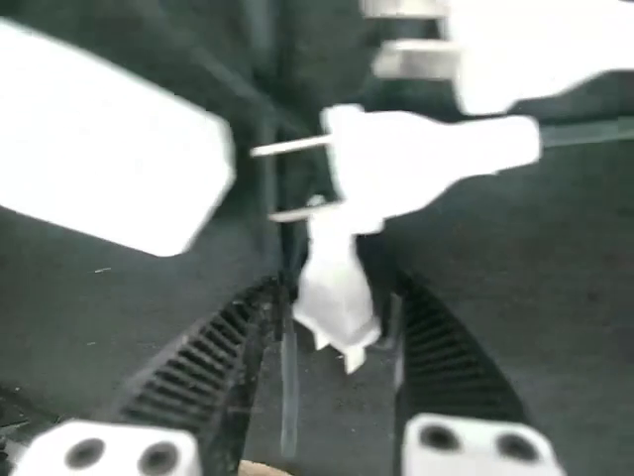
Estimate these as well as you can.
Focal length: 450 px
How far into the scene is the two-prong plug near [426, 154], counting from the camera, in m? The camera is 0.092 m from the two-prong plug near [426, 154].
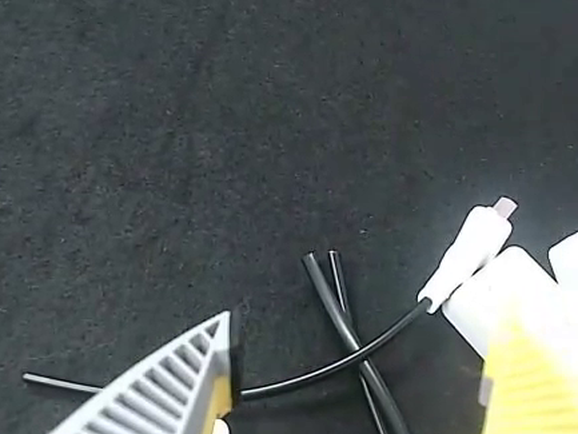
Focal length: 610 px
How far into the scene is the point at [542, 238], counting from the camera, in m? The camera is 0.229 m from the point at [542, 238].
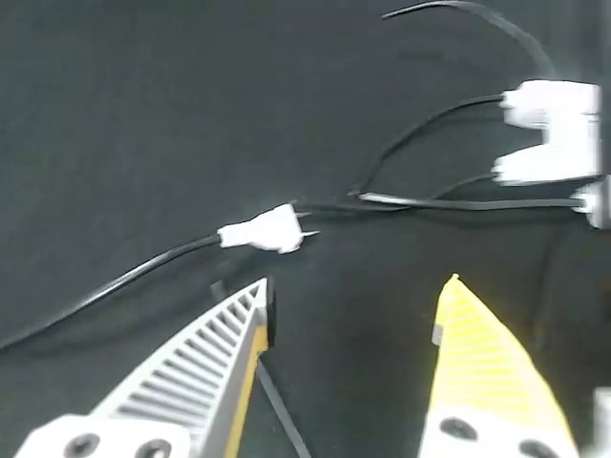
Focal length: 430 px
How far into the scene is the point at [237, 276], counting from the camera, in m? The camera is 0.230 m from the point at [237, 276].
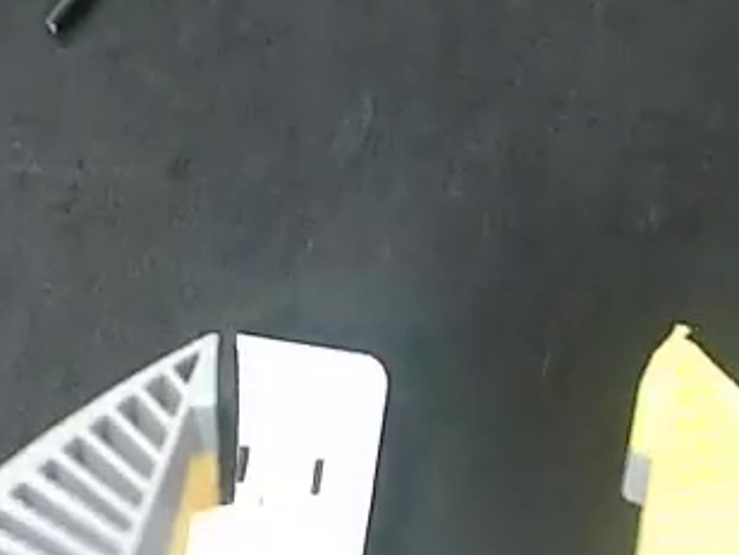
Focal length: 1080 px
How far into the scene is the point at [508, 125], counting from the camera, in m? The camera is 0.195 m from the point at [508, 125].
